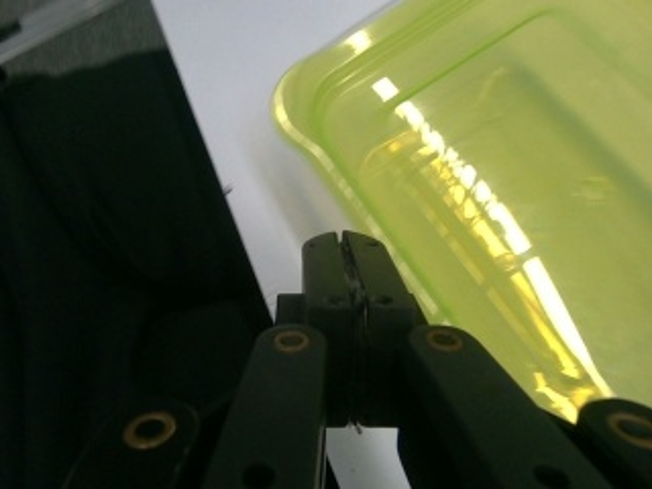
Query: Could you estimate how much farther the spot at (180, 306) is from the camera than the spot at (373, 33)?
[A] 4.9 in
[B] 3.2 in
Result: [B] 3.2 in
Query: Could you estimate how much farther the spot at (27, 467) is from the camera than the spot at (534, 216)?
[A] 2.2 in
[B] 4.3 in
[C] 1.2 in
Result: [A] 2.2 in
Query: Could you estimate how much farther the spot at (5, 288) is from the camera than the spot at (269, 47)?
[A] 1.9 in
[B] 3.3 in
Result: [A] 1.9 in
Query: From this vantage point, how far off is the spot at (186, 229)?
[A] 25.9 in
[B] 39.6 in
[C] 16.9 in
[D] 11.1 in
Result: [D] 11.1 in
